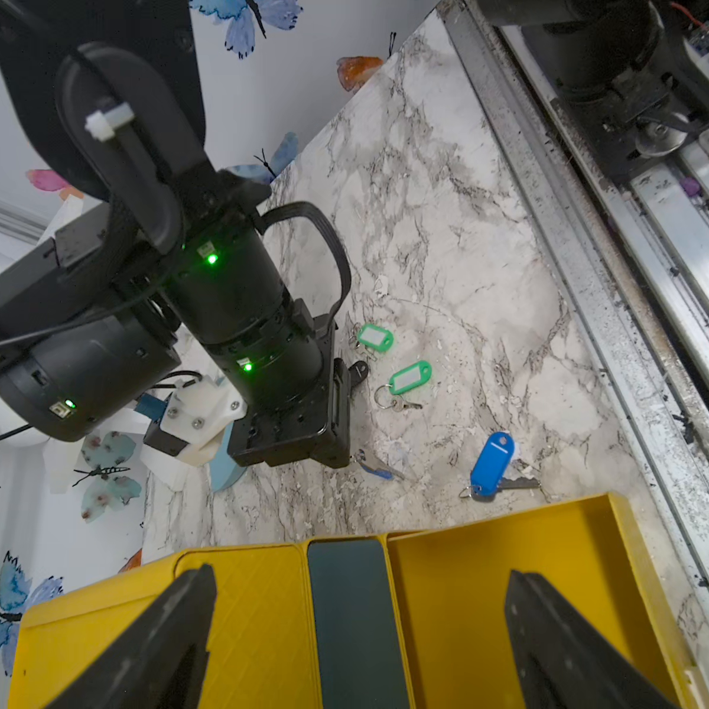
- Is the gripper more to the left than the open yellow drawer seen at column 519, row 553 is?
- yes
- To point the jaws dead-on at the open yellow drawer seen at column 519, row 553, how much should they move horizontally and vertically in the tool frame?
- 11.6 cm right, 15.3 cm down
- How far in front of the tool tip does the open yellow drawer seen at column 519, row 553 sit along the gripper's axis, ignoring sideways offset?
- about 13.2 cm
